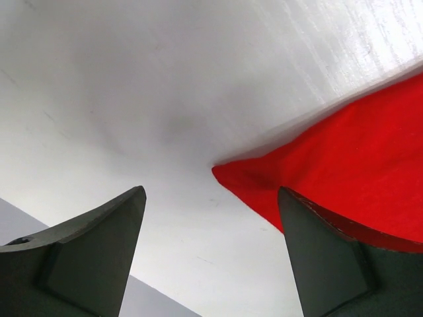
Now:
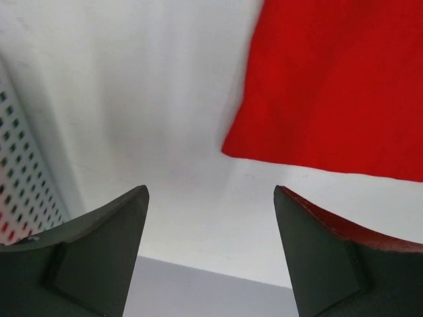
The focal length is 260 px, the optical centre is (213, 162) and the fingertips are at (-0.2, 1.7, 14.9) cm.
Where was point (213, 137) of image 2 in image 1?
[217, 153]
